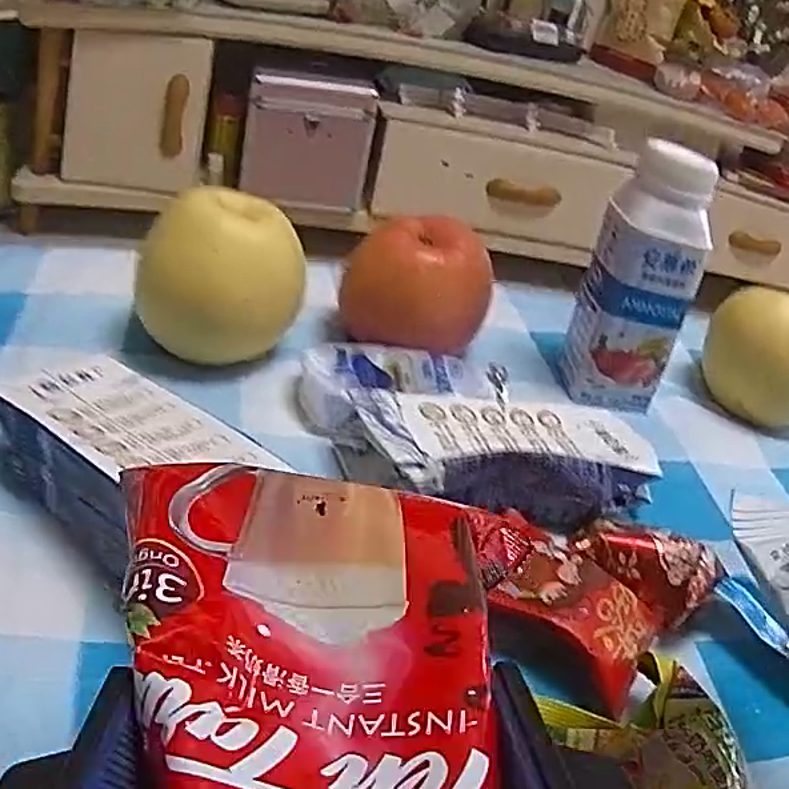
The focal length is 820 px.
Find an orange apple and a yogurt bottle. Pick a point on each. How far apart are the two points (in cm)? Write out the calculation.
Orange apple: at (417, 281), depth ≈ 37.4 cm
Yogurt bottle: at (653, 239), depth ≈ 35.2 cm
Difference in the image plane ≈ 11.3 cm
Depth difference = 37.4 - 35.2 = 2.2 cm
Straight-line distance = sqrt(difference in the image plane^2 + depth difference^2) = sqrt(11.3^2 + 2.2^2) = 11.5 cm
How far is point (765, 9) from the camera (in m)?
1.38
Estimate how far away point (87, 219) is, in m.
1.47
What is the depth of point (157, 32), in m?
1.20
